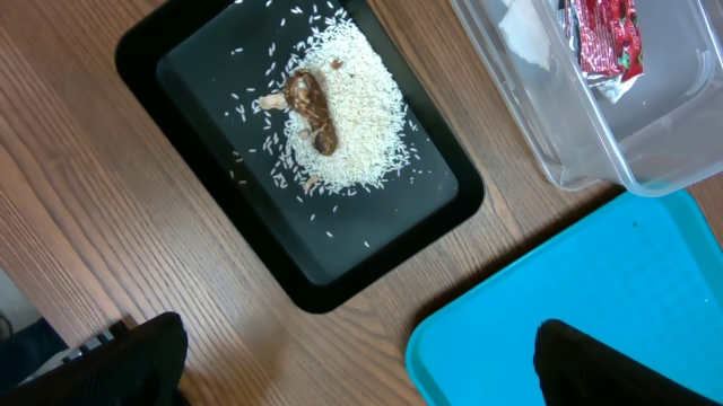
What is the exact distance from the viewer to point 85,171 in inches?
12.71

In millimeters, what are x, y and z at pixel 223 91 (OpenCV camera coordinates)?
(-121, -97, 315)

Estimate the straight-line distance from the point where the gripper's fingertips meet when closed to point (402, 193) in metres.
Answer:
0.24

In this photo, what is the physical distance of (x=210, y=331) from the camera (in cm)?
35.0

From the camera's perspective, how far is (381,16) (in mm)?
311

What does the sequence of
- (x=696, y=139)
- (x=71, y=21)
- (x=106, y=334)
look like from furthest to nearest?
(x=106, y=334)
(x=71, y=21)
(x=696, y=139)

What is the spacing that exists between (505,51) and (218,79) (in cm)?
24.7

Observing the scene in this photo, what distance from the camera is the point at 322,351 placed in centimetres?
35.6

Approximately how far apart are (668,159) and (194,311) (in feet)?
1.35

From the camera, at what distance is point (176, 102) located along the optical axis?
31.6cm

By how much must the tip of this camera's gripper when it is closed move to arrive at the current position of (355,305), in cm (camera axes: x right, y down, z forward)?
(-0.7, 6.2, 25.5)

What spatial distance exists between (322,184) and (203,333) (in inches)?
7.27

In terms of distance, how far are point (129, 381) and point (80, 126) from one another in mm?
331

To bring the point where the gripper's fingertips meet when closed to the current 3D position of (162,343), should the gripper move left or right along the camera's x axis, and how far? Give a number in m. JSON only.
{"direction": "left", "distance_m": 0.046}

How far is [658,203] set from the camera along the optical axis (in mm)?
339

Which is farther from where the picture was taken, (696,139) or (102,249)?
(102,249)

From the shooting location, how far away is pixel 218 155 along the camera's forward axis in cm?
32.4

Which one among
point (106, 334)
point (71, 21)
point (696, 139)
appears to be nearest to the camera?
point (696, 139)

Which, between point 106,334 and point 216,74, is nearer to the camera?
point 216,74

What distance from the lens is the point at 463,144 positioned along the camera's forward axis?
1.079 ft

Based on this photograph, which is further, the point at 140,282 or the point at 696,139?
the point at 140,282

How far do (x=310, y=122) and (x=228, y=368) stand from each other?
9.83 inches

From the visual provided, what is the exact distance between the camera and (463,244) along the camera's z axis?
344mm

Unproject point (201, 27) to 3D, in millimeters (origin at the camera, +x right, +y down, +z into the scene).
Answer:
(-136, -149, 307)

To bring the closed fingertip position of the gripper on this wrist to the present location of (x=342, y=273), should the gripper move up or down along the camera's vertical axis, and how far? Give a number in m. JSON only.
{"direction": "down", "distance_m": 0.031}

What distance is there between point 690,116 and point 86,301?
570 mm

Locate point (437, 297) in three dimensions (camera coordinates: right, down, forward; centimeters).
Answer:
(7.1, 8.9, 35.1)
